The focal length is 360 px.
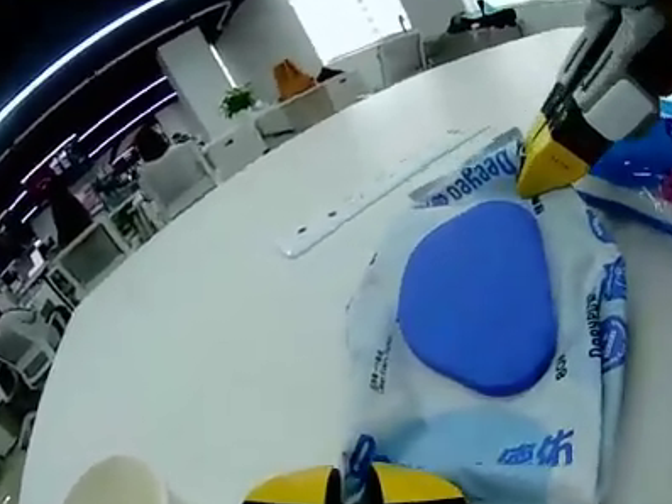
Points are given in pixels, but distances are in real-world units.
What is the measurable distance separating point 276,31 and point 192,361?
5.115m

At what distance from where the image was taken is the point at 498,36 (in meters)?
1.867

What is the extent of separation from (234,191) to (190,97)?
5.035 meters

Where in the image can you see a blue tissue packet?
[664,175]

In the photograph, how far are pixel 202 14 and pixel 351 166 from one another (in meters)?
5.553

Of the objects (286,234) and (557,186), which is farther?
(286,234)

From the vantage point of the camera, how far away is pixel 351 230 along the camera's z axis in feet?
1.046

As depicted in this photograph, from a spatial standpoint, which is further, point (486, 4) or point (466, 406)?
point (486, 4)

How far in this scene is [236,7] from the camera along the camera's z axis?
4.409 meters

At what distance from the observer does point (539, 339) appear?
0.115m

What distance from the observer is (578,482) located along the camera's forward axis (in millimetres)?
67

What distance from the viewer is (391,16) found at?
2.882 meters

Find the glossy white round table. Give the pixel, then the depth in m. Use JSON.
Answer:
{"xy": [215, 344], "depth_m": 0.273}

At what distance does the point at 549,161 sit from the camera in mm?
148

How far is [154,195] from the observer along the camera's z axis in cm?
242.5

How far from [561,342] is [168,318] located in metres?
0.373

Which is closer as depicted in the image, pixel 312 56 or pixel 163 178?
pixel 163 178

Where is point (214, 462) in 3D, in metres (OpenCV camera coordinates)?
(-0.073, 0.119, 0.172)

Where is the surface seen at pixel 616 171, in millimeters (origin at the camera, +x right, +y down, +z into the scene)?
(180, -60, 176)
